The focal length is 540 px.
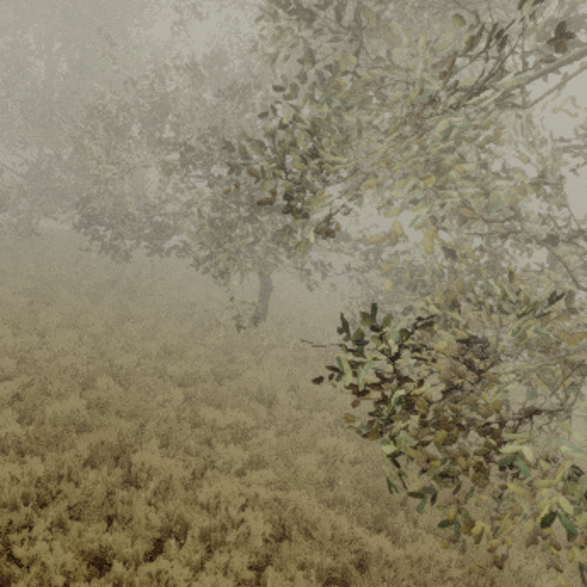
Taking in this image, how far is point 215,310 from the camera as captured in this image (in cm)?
1956

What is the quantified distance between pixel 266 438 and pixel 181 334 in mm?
6785

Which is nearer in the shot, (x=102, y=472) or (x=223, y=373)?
(x=102, y=472)

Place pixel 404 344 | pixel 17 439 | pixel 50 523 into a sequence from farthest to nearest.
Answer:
pixel 17 439 → pixel 50 523 → pixel 404 344

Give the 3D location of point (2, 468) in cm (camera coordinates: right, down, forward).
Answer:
(-389, 235, 671)

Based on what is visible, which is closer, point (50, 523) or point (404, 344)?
point (404, 344)

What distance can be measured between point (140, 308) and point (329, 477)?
9.81 metres

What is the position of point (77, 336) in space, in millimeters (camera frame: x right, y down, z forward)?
(-5359, 1060, 12715)

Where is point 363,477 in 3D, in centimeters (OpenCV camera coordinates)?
(100, 286, 884)

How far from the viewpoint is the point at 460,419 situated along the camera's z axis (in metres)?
5.57

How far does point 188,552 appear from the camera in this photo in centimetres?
623

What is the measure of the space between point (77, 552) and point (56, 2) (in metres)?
24.9

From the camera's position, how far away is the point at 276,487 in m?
8.45

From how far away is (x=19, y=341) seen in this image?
37.5 ft

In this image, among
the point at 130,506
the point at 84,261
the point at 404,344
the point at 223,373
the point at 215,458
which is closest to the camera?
the point at 404,344

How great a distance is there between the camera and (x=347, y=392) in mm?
14517

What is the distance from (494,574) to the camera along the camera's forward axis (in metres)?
7.27

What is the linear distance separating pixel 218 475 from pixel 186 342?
22.1 ft

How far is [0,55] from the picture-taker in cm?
2522

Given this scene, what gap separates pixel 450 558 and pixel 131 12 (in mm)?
27169

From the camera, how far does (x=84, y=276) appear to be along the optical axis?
19210mm

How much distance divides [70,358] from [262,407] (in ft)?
13.5

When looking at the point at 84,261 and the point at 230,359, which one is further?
the point at 84,261
